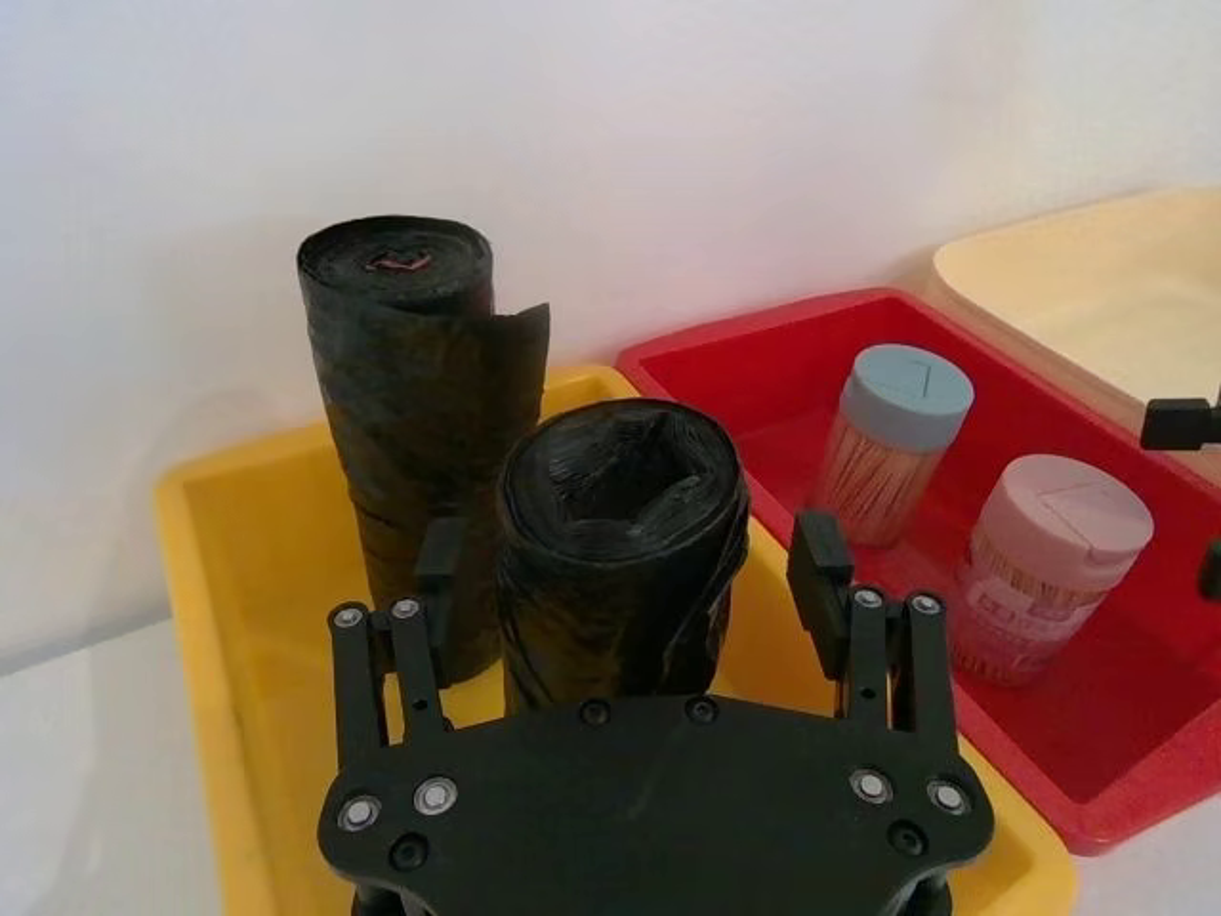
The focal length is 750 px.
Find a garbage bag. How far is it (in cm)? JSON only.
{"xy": [620, 554], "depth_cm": 11.7}
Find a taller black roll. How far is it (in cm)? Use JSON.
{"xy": [411, 382], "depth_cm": 18.0}
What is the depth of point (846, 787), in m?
0.11
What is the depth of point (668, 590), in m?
0.12
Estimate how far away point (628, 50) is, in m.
0.28
